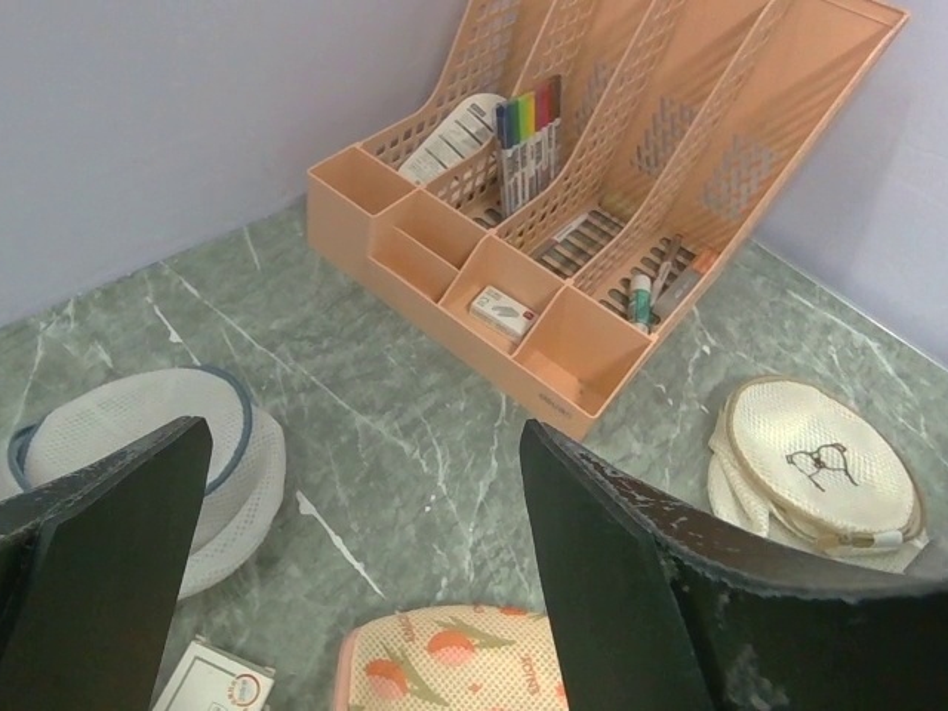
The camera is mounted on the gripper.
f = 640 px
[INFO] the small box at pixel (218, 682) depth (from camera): 37 centimeters
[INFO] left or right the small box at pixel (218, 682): left
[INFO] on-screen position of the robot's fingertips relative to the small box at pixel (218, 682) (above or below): above
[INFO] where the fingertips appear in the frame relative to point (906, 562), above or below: above
